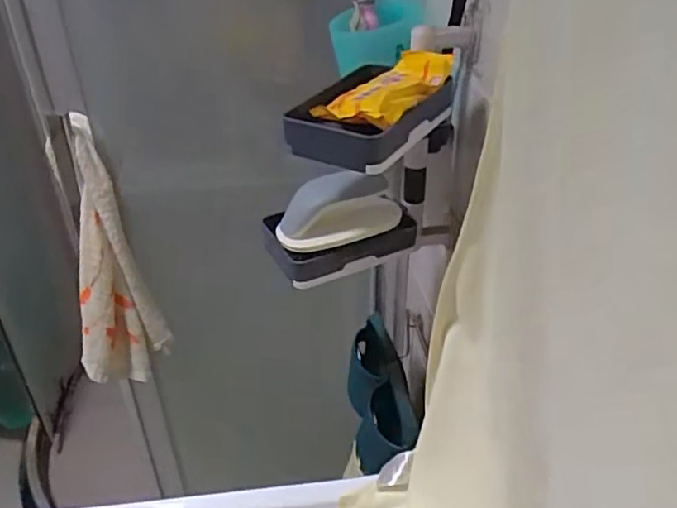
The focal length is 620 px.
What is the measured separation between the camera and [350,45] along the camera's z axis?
0.594 meters

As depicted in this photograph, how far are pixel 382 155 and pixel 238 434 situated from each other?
0.946 metres

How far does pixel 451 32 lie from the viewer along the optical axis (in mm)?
516

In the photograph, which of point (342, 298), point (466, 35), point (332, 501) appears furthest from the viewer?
point (342, 298)

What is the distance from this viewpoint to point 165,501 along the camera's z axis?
58.7 cm

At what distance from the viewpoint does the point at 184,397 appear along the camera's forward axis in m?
1.237

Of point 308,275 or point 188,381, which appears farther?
point 188,381

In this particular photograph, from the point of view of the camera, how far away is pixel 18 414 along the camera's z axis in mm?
1486

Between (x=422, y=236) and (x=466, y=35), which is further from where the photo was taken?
(x=422, y=236)

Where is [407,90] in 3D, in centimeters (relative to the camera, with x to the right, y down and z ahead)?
(5.0, -11.7, 45.0)

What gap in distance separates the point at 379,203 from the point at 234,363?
2.340 ft

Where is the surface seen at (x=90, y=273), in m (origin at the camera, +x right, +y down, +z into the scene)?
(-0.310, 0.024, 0.757)

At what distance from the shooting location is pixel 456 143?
60.0 centimetres

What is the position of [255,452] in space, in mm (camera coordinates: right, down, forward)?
(-168, 398, 1237)

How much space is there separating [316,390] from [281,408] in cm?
8.6

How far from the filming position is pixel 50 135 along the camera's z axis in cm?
69.2

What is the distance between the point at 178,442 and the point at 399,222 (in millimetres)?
906

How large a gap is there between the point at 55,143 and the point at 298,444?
76.0 centimetres

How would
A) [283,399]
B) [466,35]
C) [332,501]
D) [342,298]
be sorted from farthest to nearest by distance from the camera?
1. [283,399]
2. [342,298]
3. [332,501]
4. [466,35]

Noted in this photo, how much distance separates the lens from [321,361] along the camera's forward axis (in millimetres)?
1139

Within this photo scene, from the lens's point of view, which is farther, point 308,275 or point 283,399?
point 283,399

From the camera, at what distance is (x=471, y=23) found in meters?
0.504

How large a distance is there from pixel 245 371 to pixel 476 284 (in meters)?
0.798
